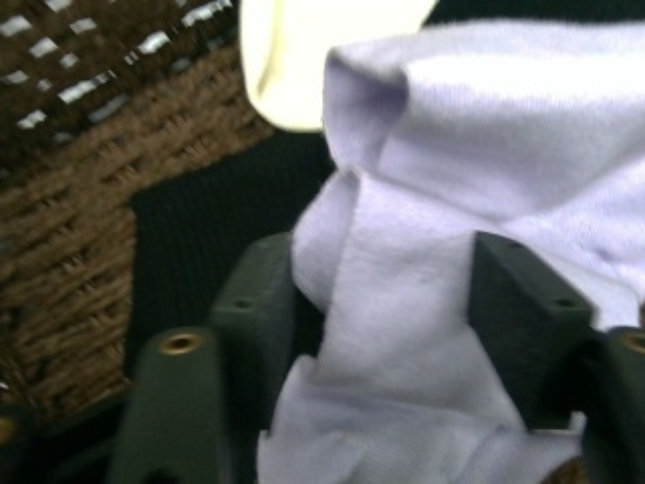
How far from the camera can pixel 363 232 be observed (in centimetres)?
8.4

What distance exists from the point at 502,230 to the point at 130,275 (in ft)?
0.40

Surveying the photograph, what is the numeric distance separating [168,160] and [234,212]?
0.04 metres

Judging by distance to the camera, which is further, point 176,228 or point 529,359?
point 176,228

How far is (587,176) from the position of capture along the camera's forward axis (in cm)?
9.6

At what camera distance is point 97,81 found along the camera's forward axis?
0.16 m

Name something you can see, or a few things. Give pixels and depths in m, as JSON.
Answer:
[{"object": "basket", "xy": [39, 251], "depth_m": 0.157}, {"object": "black cloth", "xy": [202, 230], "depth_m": 0.143}, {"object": "light purple cloth", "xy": [410, 275], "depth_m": 0.087}, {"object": "pale yellow cloth", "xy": [313, 61], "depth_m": 0.142}]

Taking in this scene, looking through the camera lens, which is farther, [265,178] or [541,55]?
[265,178]

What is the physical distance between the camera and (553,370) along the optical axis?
67 millimetres

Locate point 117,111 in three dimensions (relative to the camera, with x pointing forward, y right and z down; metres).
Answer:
(0.162, -0.075, -0.048)

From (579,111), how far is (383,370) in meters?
0.07

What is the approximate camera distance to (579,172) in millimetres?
101

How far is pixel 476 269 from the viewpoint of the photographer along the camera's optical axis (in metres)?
0.09

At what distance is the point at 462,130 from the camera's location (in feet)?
0.29

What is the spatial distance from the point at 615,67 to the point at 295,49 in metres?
0.09

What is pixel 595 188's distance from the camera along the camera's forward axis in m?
0.12

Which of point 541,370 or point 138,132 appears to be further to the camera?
point 138,132

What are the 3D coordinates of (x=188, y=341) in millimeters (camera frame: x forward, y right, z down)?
(69, -21, 16)
